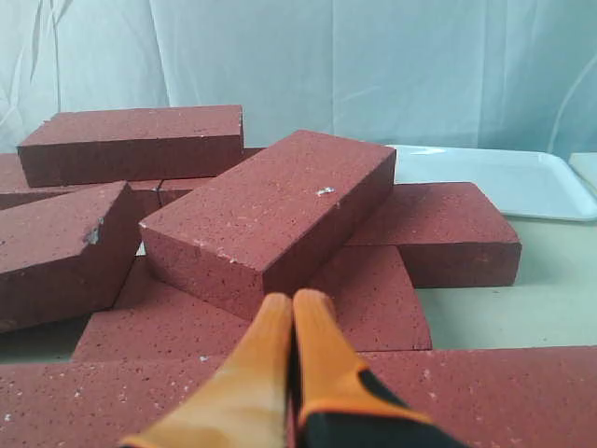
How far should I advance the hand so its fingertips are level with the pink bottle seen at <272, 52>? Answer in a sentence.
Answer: I can't see the pink bottle here.
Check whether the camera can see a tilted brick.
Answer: Yes.
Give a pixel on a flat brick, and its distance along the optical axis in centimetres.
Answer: <140, 397>, 27.0 cm
